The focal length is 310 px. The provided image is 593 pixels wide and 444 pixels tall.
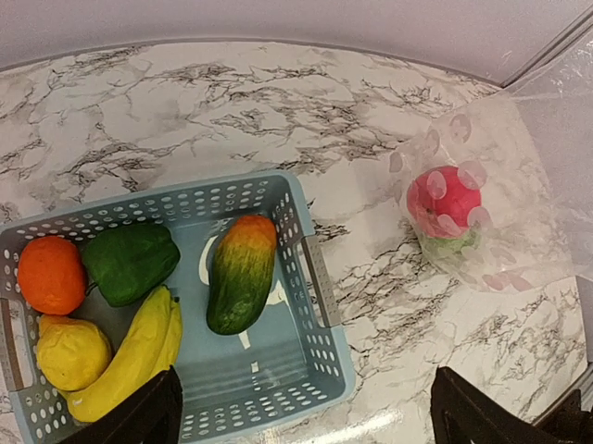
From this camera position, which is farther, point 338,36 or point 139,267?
point 338,36

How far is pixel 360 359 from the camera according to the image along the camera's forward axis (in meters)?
0.330

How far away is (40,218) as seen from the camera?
8.00 inches

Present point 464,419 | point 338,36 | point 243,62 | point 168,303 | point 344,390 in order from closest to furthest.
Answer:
point 464,419 < point 344,390 < point 168,303 < point 243,62 < point 338,36

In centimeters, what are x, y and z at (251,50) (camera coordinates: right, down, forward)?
(-7.8, -27.1, 42.0)

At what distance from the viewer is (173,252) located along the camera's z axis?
26.8 cm

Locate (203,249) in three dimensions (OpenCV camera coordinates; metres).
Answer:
(-0.104, 0.022, 0.316)

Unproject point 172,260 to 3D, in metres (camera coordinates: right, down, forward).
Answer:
(-0.118, 0.029, 0.266)

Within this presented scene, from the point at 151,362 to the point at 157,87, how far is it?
337 millimetres

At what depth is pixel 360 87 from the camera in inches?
17.96

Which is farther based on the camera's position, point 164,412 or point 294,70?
point 294,70

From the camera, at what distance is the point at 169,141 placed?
1.127ft

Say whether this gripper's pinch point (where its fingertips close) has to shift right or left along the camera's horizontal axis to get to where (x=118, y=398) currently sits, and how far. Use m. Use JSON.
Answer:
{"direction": "left", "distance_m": 0.150}

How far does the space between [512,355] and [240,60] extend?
62.1 centimetres

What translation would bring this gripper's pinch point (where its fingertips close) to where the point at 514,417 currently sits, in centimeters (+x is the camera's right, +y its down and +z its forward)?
(5.2, -0.6, -3.7)

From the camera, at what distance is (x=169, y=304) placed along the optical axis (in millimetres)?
258

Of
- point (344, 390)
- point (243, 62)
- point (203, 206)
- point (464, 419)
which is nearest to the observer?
point (464, 419)

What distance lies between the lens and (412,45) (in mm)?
513

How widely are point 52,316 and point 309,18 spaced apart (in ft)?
1.742

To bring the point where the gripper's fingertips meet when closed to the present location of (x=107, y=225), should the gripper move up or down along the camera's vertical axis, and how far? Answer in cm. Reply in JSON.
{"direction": "up", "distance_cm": 5.6}

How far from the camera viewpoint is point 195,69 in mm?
384

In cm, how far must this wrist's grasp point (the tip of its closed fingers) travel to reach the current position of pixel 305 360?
23.4

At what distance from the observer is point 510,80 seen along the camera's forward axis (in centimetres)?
62.2

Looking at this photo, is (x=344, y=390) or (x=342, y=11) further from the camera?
(x=342, y=11)

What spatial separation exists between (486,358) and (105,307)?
1.630 ft

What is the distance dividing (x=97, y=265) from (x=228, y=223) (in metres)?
0.146

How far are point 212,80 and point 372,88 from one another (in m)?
0.249
